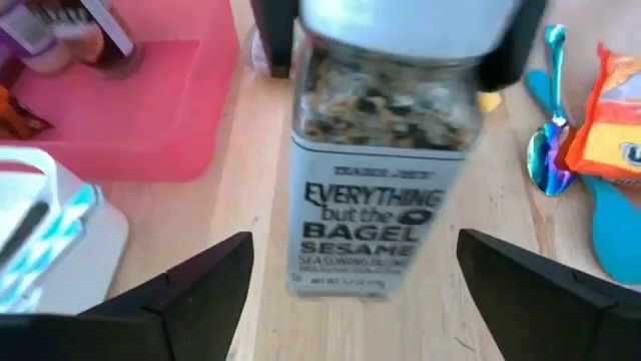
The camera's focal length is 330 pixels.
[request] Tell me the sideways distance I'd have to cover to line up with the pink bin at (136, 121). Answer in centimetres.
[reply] Measured left/right from the fingertips, the pink bin at (136, 121) sits 18.6 centimetres left.
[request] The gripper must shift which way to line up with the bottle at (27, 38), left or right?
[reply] Relative to the gripper, the bottle at (27, 38) is on the left.
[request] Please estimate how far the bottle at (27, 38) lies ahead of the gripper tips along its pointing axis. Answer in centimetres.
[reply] The approach depth from the fingertips to the bottle at (27, 38) is about 23.7 centimetres.
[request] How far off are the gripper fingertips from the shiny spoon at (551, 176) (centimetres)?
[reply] The separation between the fingertips and the shiny spoon at (551, 176) measures 19.5 centimetres.
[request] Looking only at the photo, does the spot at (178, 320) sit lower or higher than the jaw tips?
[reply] In the photo, the spot at (178, 320) appears lower than the jaw tips.
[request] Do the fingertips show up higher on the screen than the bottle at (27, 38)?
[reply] No.
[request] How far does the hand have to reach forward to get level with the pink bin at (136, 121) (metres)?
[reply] Moving straight along its axis, the tool tip reaches the level of the pink bin at (136, 121) after 0.207 metres.
